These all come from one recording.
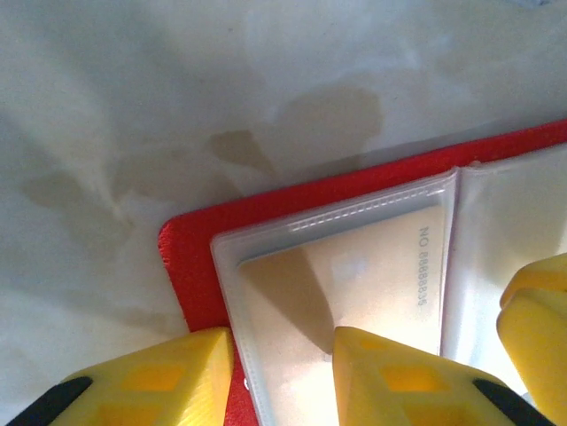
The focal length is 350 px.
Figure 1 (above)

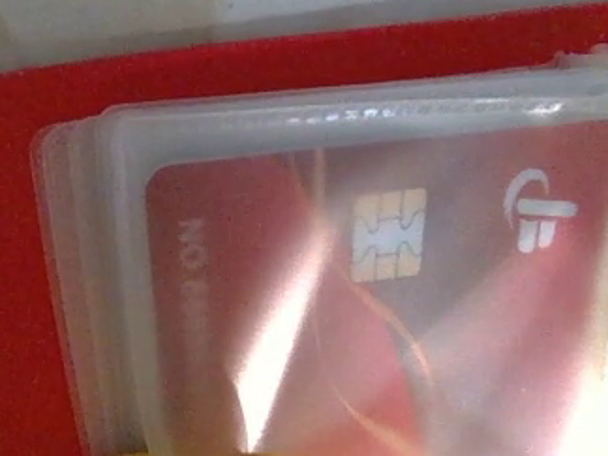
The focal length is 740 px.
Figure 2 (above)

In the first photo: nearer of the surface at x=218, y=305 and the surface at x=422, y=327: The surface at x=218, y=305.
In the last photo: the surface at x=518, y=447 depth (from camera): 11 cm.
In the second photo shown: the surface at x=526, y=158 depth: 9 cm.
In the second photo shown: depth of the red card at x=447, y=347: 10 cm.
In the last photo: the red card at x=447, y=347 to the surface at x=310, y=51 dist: 4 cm.
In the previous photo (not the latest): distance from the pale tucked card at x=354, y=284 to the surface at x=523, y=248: 6 cm.
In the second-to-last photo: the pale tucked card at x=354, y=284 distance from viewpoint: 9 cm.
